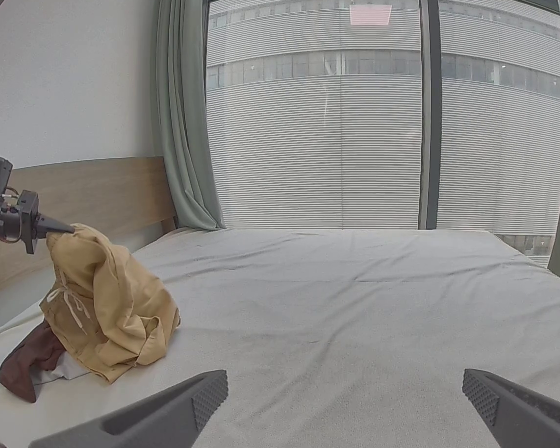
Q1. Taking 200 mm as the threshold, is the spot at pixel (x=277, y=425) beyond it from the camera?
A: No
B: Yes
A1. B

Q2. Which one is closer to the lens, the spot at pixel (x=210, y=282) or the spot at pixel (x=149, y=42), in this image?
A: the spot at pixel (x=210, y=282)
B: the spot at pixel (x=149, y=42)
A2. A

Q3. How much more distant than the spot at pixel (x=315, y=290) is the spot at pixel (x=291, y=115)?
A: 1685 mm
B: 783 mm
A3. B

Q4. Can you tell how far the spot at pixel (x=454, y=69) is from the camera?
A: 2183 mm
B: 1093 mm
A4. B

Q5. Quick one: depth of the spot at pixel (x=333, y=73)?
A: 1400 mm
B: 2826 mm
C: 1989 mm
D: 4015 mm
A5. A

